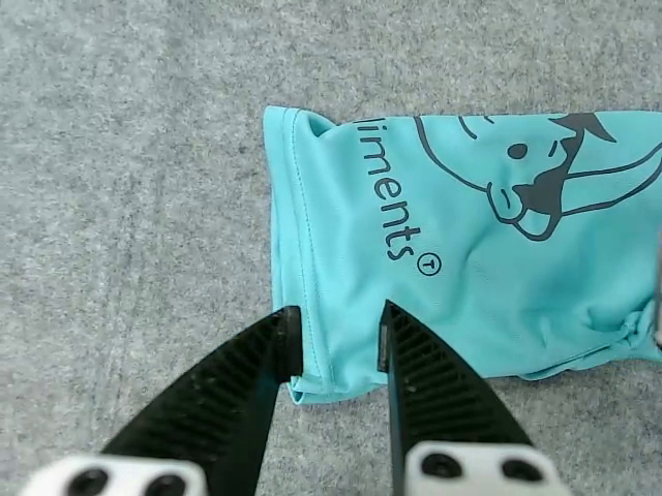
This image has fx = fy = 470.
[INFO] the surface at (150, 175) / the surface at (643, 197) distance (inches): 10
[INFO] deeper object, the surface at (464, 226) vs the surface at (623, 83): surface at (623, 83)
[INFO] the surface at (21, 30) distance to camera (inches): 9
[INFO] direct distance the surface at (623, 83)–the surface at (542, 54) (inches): 2
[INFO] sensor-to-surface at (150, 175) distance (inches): 9
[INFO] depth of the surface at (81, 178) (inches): 9
